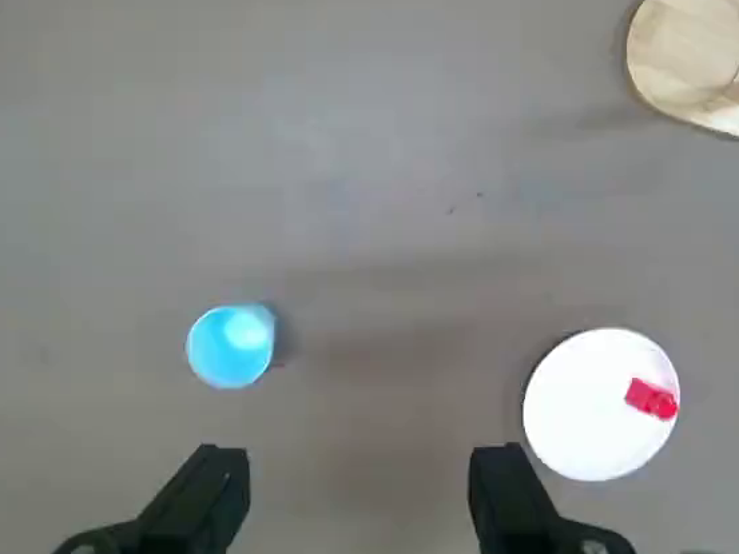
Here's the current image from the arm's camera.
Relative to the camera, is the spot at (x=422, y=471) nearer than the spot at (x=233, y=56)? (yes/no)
No.
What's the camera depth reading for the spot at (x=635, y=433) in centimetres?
57.6
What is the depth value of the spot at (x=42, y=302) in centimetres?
54.9
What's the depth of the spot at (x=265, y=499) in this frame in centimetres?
59.2
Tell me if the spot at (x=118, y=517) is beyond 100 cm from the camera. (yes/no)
No.
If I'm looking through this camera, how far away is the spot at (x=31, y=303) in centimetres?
54.9
